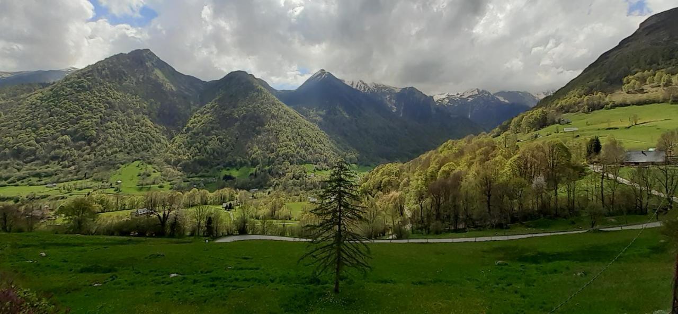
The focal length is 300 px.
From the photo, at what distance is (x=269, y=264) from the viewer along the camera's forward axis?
134 feet

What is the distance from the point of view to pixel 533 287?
92.5ft

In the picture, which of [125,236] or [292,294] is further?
[125,236]

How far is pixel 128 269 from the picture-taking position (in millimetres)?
37281

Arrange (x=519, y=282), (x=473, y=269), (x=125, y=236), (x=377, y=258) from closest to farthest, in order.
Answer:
(x=519, y=282) < (x=473, y=269) < (x=377, y=258) < (x=125, y=236)

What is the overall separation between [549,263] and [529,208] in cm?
4801

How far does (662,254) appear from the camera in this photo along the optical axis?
1384 inches

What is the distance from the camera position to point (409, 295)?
91.7 feet

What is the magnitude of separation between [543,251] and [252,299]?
39.6 metres

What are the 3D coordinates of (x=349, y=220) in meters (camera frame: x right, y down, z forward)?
(0.95, 5.84, 28.14)

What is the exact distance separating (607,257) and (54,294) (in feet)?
195

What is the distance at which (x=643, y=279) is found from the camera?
84.4 feet

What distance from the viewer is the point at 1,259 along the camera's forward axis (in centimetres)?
3997

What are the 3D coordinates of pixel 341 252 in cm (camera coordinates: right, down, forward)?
(29, 963, 3069)

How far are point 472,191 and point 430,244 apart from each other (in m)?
28.5

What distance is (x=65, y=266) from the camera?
37.4 metres

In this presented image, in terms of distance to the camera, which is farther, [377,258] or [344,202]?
[377,258]

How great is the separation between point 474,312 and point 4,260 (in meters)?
55.9

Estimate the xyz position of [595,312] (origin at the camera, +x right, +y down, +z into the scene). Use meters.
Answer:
(17.13, 10.40, 20.39)

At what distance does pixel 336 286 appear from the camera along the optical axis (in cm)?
2870

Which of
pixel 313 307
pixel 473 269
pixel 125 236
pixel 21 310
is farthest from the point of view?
pixel 125 236

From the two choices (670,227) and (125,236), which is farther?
(125,236)

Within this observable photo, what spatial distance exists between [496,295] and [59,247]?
64.6 metres
